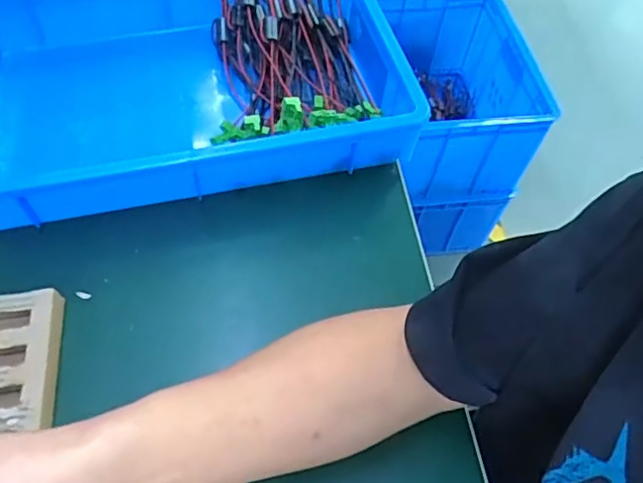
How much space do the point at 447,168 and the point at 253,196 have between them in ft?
2.031

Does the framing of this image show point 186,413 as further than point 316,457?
No

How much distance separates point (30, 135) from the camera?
0.554m

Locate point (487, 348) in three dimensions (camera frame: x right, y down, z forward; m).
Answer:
(0.096, 0.062, 0.339)

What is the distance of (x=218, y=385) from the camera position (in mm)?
333

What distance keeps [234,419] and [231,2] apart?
1.487 ft

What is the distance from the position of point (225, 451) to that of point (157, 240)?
23.8 cm

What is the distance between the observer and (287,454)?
0.345 meters

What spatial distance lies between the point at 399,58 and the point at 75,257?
0.345 metres

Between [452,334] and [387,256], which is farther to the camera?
[387,256]

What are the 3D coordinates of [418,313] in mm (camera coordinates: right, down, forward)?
(63, 47, 378)

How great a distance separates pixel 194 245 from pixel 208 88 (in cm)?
19.4

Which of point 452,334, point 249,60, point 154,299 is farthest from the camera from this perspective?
point 249,60

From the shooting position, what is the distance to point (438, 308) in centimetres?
36.6

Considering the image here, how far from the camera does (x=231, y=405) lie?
0.328m

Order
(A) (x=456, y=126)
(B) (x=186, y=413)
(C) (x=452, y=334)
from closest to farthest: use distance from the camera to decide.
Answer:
(B) (x=186, y=413), (C) (x=452, y=334), (A) (x=456, y=126)

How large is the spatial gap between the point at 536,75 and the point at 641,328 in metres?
0.846

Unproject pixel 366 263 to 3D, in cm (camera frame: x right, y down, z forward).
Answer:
(4.0, 2.0, 52.1)

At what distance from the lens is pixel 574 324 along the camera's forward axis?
0.955 ft

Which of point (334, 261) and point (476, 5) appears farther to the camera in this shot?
point (476, 5)

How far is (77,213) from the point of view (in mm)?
503

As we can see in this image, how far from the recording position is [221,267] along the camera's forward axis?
50.5 cm

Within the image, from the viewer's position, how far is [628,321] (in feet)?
0.875
